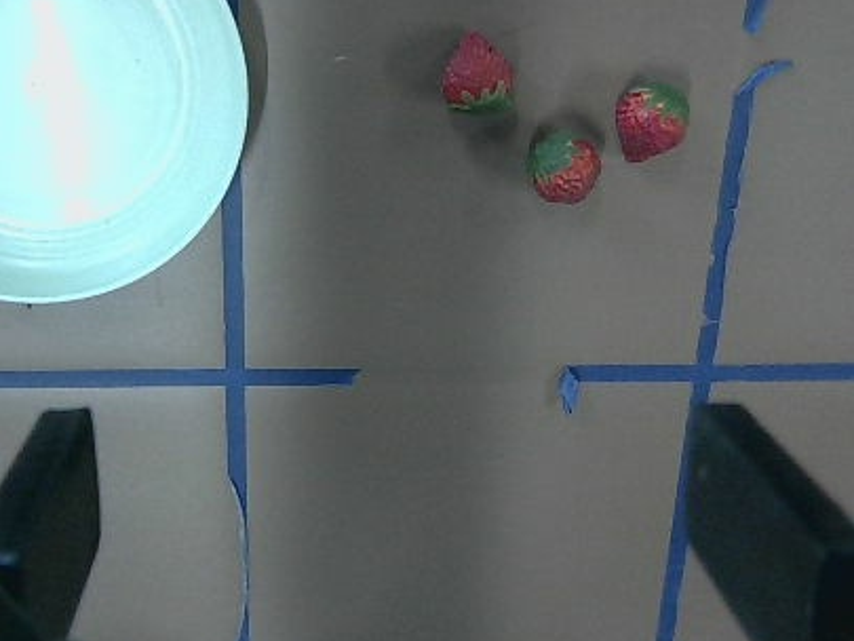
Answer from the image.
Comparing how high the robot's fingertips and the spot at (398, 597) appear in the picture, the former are higher.
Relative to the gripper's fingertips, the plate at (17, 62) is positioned 15.3 cm to the left, 3.6 cm up and 29.4 cm forward.
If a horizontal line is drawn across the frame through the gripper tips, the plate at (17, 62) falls above it.
